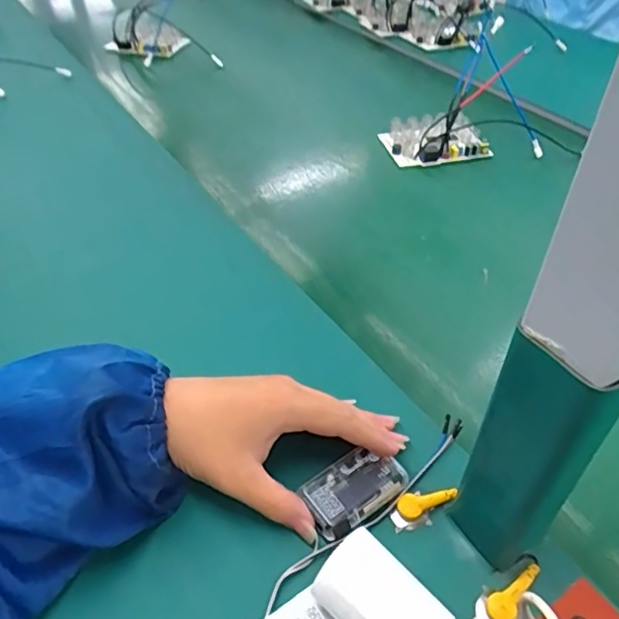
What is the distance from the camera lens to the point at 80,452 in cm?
30.0

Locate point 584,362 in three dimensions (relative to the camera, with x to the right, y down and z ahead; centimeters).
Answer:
(10.8, 2.1, 21.9)

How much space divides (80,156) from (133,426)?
76.1cm

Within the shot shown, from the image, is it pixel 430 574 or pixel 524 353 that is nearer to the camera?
pixel 524 353

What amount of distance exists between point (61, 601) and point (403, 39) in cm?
100.3

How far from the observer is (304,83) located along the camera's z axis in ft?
3.310

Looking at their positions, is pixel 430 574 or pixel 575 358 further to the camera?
pixel 430 574

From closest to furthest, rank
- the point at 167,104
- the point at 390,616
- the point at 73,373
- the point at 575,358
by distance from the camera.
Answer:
the point at 575,358 < the point at 390,616 < the point at 73,373 < the point at 167,104

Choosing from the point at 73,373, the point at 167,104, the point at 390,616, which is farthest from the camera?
the point at 167,104

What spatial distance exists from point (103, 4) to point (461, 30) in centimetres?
145.8

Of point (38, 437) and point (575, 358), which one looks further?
point (38, 437)

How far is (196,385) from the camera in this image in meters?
0.360

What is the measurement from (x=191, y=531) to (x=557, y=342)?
0.816 feet

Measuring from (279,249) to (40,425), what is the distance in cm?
33.4

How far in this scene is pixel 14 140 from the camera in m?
0.903

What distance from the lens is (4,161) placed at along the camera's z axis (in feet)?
3.047

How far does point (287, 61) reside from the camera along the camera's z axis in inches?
39.05

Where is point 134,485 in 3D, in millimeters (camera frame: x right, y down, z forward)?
(-101, 102, 323)

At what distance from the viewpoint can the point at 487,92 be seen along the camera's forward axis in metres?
0.695

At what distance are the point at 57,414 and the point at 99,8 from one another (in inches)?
78.89

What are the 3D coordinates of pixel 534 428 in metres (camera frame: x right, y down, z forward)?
(0.105, 0.055, 0.259)

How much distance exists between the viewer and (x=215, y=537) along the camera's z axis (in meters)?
0.347

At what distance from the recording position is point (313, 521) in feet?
1.121
